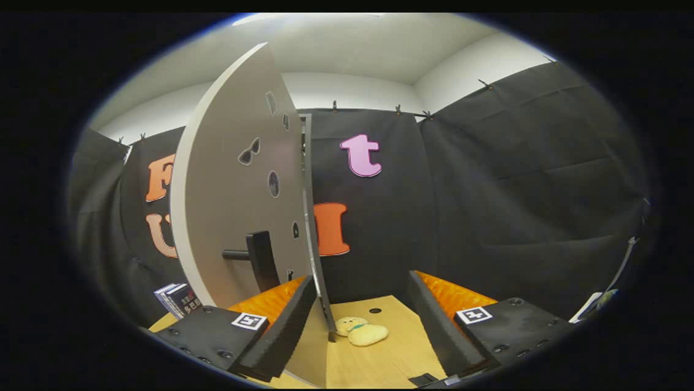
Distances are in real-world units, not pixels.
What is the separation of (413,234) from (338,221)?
383 millimetres

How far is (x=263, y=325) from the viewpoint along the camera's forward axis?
0.230 feet

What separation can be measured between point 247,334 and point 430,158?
45.19 inches

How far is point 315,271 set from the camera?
446 millimetres

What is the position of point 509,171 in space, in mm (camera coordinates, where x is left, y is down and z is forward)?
(-674, -133, 637)

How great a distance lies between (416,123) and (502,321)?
1200 millimetres

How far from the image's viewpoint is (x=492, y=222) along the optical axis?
706 millimetres

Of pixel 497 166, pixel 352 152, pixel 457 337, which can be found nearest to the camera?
pixel 457 337

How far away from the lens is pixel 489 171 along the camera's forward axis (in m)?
0.731

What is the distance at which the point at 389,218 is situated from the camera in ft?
3.091

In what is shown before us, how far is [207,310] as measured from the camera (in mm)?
69

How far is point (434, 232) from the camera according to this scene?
96.9cm

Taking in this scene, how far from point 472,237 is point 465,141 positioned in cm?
53.8

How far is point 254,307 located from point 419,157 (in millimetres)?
1069

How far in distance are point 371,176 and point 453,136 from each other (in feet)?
1.667

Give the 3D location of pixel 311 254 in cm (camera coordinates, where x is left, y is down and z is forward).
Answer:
(8.7, 15.8, 45.4)

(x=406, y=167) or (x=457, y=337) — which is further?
(x=406, y=167)

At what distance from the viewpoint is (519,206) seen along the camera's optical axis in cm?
59.2

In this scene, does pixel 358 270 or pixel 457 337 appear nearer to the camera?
pixel 457 337

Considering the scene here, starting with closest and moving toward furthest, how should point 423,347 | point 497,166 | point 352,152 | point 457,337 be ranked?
point 457,337, point 423,347, point 497,166, point 352,152

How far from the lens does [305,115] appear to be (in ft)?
1.703

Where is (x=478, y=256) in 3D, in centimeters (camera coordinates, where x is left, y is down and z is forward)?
(-60.5, 31.2, 74.8)

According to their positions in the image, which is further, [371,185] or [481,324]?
[371,185]
